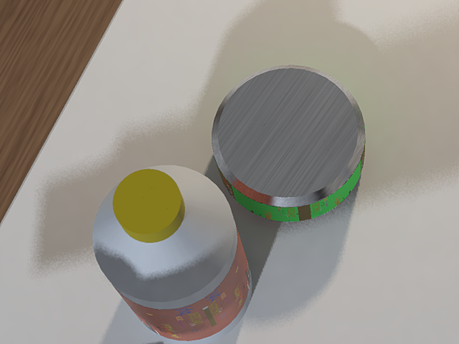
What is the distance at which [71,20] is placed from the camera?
5.347 ft

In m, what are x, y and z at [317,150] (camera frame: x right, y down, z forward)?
(0.048, -0.012, 0.591)

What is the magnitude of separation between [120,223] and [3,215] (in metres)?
1.096

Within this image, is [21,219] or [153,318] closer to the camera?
[153,318]

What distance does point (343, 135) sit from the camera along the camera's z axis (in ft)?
1.944

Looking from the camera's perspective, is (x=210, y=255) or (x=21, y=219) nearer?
(x=210, y=255)

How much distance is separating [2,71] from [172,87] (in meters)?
1.010

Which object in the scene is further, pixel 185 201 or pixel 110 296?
pixel 110 296

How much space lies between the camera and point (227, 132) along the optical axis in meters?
0.600

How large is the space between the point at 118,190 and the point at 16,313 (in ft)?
0.563

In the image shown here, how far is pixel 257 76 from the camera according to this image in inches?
24.03

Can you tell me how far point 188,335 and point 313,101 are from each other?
14.6 cm

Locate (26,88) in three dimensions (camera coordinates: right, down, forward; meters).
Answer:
(-0.299, -0.123, 1.597)

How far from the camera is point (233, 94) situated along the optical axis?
60.8cm

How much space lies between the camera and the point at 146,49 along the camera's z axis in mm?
663

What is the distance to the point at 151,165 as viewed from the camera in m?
0.636

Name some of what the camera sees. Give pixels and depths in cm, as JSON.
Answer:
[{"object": "can", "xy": [289, 142], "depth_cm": 59.4}]

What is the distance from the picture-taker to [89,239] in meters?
0.624
